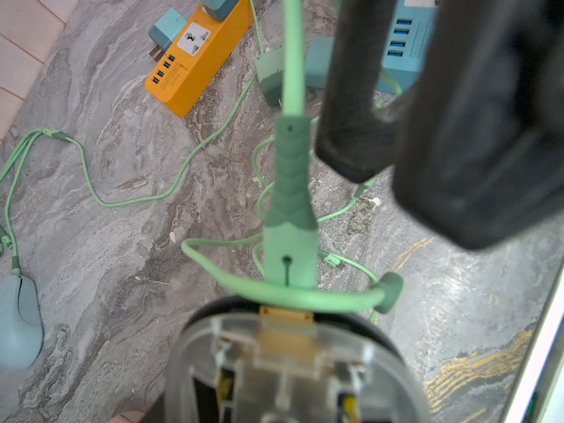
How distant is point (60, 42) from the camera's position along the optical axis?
386 mm

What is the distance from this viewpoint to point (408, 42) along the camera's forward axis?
0.216 m

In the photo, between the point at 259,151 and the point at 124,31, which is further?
the point at 124,31

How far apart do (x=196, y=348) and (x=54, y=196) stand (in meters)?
0.399

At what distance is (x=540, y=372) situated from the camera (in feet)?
0.572

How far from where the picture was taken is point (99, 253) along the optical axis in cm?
29.0

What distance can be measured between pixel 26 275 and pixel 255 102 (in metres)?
0.369

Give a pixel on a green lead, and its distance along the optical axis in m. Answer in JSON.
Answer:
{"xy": [131, 203], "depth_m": 0.293}

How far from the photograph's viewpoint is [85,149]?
12.98 inches

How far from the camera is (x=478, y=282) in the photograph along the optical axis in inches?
7.65

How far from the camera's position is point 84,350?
26.8 cm

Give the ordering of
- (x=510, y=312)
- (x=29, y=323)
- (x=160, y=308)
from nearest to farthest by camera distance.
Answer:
(x=510, y=312) < (x=160, y=308) < (x=29, y=323)

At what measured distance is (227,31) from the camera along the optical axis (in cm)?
28.1

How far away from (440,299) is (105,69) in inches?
19.50

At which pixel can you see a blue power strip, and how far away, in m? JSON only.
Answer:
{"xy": [405, 51], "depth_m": 0.215}

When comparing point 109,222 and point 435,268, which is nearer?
point 435,268

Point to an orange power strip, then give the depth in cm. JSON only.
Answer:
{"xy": [200, 62], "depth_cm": 27.5}

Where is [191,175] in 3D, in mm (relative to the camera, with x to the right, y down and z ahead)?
(-106, -39, 279)

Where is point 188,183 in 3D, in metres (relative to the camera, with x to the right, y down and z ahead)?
(-0.111, -0.031, 0.279)

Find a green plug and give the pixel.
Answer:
(290, 204)

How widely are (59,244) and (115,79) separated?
0.227 metres
